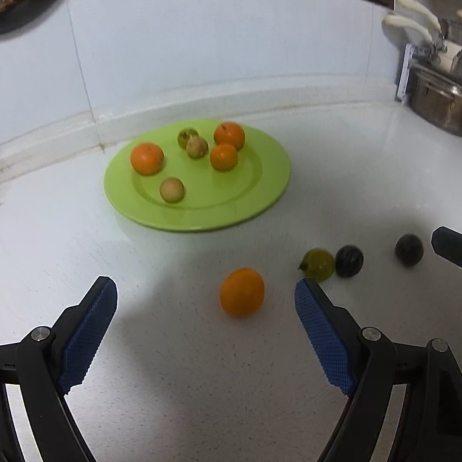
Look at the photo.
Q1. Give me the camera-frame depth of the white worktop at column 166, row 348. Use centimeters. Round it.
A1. 17 cm

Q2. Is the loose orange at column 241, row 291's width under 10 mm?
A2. No

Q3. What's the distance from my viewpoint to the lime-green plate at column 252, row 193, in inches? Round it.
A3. 11 in

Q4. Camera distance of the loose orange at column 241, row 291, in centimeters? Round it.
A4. 17 cm

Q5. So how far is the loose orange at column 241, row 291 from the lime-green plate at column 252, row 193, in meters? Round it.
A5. 0.12 m

